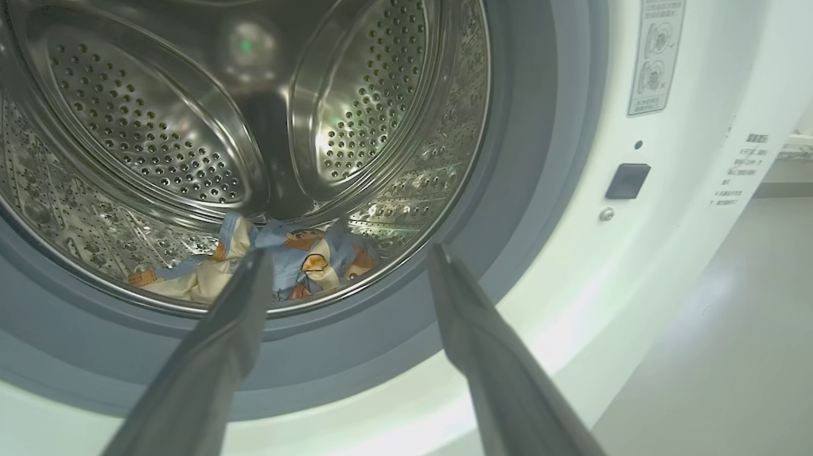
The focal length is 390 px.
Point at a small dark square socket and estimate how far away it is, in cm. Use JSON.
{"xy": [628, 179], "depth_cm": 22.1}
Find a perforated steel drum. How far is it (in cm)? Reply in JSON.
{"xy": [129, 117], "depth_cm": 47.8}
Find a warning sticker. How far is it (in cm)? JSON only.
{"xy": [656, 21], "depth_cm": 17.3}
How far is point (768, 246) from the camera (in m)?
1.13
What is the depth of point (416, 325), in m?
0.25
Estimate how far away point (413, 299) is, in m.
0.28
